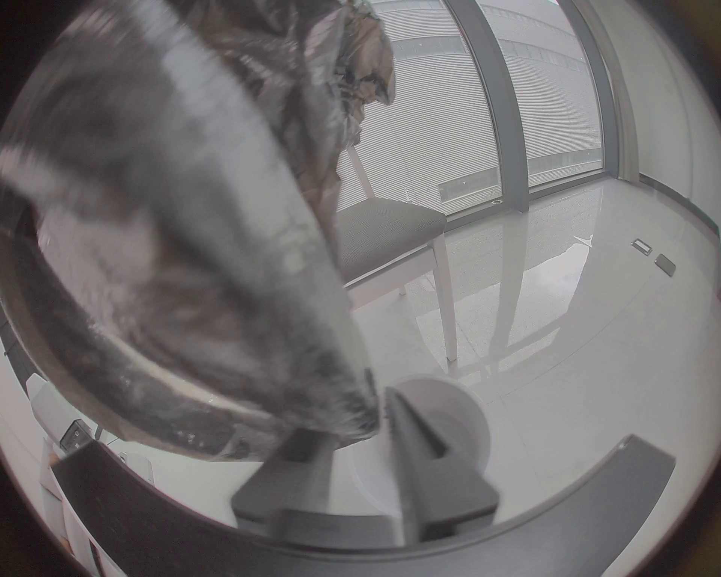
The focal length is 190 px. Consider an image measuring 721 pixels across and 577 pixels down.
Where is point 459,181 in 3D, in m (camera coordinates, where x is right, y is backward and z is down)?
(0.587, -0.973, -0.636)

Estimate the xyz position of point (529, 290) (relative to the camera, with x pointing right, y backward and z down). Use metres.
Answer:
(0.624, -0.571, 0.003)

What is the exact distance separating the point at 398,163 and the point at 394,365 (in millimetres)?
968

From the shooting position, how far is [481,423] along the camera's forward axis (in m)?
0.22

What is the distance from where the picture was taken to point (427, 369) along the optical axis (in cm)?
54.2

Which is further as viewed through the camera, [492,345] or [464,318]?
[464,318]

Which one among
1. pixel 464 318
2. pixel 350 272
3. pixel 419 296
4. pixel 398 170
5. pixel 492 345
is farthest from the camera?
pixel 398 170

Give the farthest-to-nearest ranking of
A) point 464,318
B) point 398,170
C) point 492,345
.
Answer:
point 398,170, point 464,318, point 492,345

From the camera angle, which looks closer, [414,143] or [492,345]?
[492,345]

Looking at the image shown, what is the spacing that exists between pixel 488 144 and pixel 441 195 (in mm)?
447

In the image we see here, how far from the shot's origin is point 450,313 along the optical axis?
16.22 inches

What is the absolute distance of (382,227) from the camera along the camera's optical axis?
314 mm

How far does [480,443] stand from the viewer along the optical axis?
0.681ft

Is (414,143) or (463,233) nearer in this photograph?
(414,143)

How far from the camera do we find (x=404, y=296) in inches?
32.09

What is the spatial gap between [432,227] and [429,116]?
973 millimetres

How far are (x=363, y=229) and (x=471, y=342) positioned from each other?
0.48 metres

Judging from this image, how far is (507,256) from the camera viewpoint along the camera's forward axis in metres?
0.74

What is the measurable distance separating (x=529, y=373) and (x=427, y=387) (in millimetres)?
362

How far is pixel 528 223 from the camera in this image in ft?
2.73

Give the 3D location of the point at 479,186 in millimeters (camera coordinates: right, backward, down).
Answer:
(735, -992, -631)

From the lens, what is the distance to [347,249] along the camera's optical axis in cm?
30.0

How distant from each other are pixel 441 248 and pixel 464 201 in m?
1.00
